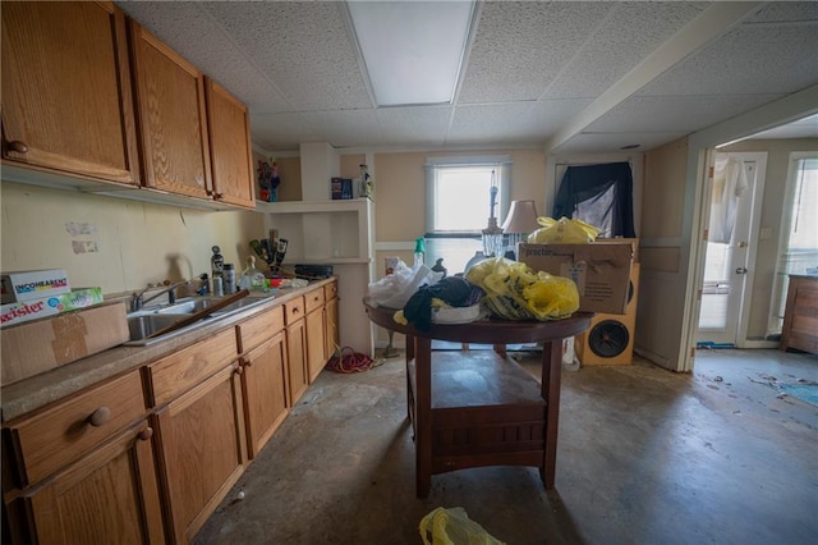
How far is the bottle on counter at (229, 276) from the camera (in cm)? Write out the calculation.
Endpoints: (228, 263), (230, 294)
True size ≈ 21.5 cm
Size in pixels = √((230 - 228)² + (294 - 263)²) = 31 px
Focal length ≈ 290 px
Distance = focal length × true size / size in pixels = 290 × 21.5 / 31 = 201.1 cm
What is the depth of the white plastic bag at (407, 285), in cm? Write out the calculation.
Endpoints: (366, 301), (443, 273)
True size ≈ 38.2 cm
Size in pixels = √((443 - 366)² + (301 - 273)²) = 82 px
Distance = focal length × true size / size in pixels = 290 × 38.2 / 82 = 135.1 cm
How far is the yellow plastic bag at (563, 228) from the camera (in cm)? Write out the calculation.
Endpoints: (529, 234), (599, 234)
True size ≈ 32.3 cm
Size in pixels = 599 - 529 = 70 px
Distance = focal length × true size / size in pixels = 290 × 32.3 / 70 = 133.8 cm
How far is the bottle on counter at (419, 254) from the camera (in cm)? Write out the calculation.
Endpoints: (419, 236), (418, 268)
True size ≈ 28.3 cm
Size in pixels = √((419 - 418)² + (268 - 236)²) = 32 px
Distance = focal length × true size / size in pixels = 290 × 28.3 / 32 = 256.5 cm
